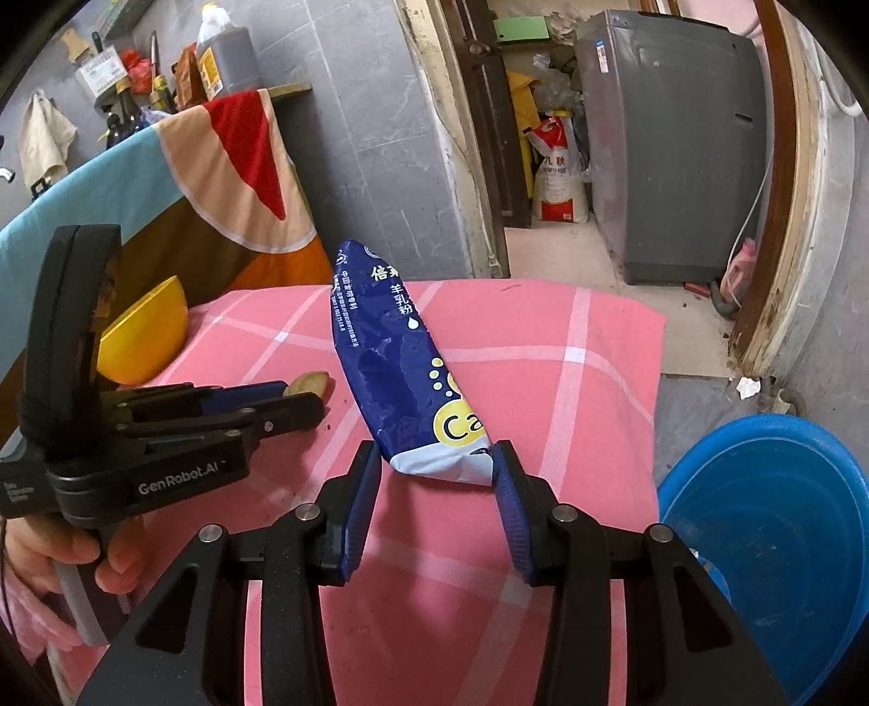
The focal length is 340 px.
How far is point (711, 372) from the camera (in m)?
0.63
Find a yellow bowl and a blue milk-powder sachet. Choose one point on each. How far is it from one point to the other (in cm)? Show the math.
Yellow bowl: pixel (149, 334), depth ≈ 22.8 cm
Blue milk-powder sachet: pixel (427, 430), depth ≈ 12.8 cm
Difference across the image ≈ 26.6 cm
Depth difference = 22.8 - 12.8 = 10.0 cm
Total distance = sqrt(difference across the image^2 + depth difference^2) = sqrt(26.6^2 + 10.0^2) = 28.4 cm
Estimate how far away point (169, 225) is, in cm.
29.4
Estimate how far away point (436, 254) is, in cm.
65.1
